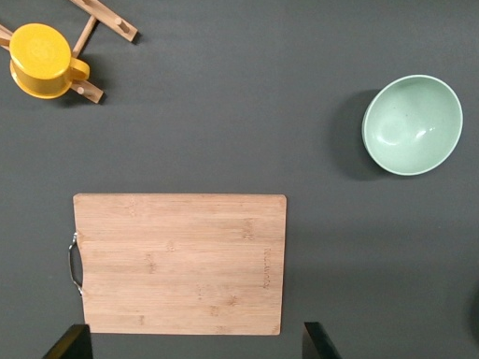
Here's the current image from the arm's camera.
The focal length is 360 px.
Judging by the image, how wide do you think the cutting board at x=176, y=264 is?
~328 millimeters.
